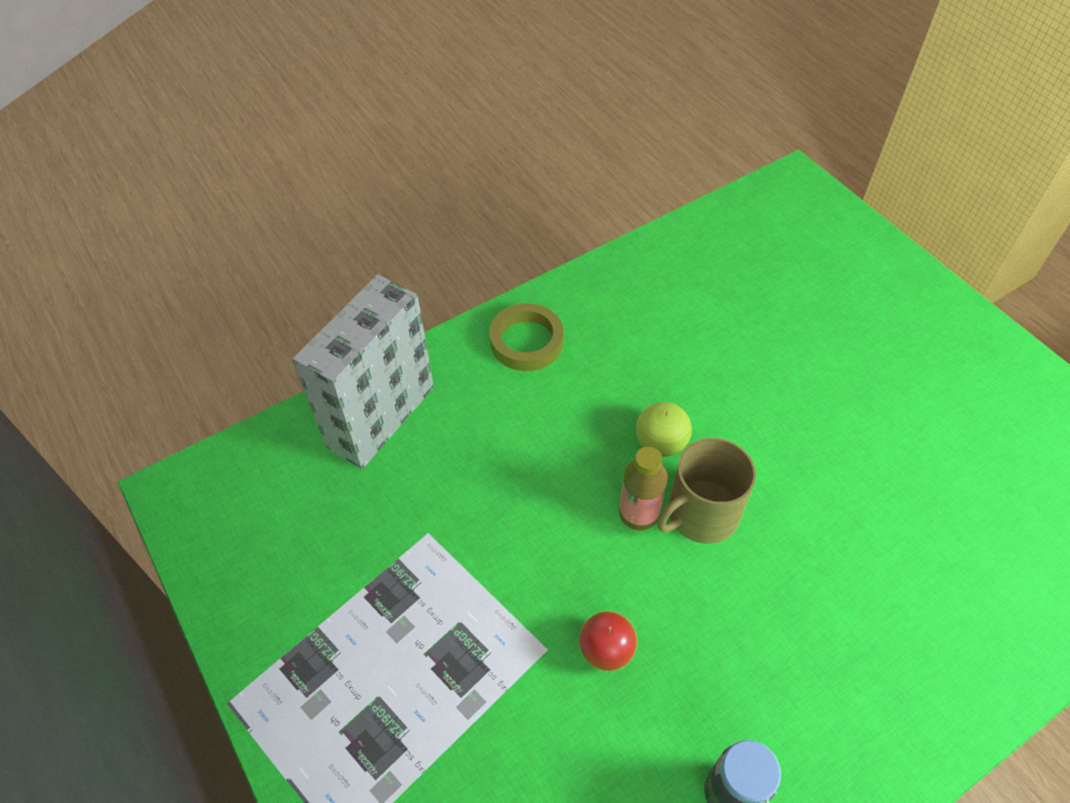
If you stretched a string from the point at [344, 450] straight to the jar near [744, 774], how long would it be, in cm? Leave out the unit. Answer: 61.2
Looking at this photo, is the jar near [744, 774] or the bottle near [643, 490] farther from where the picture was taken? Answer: bottle
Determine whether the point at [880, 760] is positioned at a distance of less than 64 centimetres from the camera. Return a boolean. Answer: False
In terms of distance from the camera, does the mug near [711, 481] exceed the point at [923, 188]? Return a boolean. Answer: False
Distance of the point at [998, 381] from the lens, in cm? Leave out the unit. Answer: 123.5
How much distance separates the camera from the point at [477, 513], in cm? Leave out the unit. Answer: 112.5
